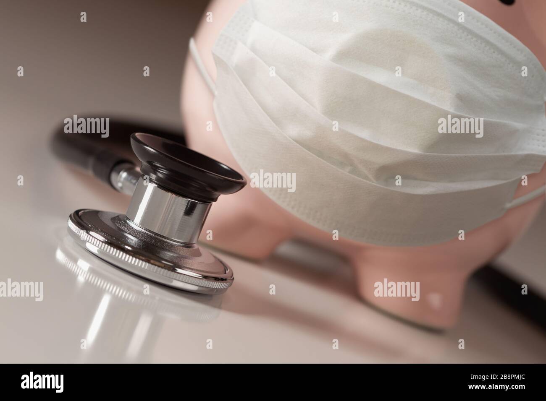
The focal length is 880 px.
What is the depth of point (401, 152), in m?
0.257
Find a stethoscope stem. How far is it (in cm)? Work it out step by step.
Pixel: (167, 212)
Endpoints: (131, 199), (202, 227)
Size in the image = √((202 − 131)² + (227 − 199)²) = 76 px
True size ≈ 2.1 cm
Depth = focal length × true size ÷ size in the image = 880 × 2.1 ÷ 76 = 24.3 cm
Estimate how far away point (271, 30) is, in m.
0.268
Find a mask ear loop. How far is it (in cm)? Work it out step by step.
Pixel: (201, 66)
Endpoints: (189, 39), (214, 94)
Size in the image = √((214 − 189)² + (94 − 39)²) = 60 px
True size ≈ 2.0 cm
Depth = focal length × true size ÷ size in the image = 880 × 2.0 ÷ 60 = 29.3 cm
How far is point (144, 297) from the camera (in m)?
0.235
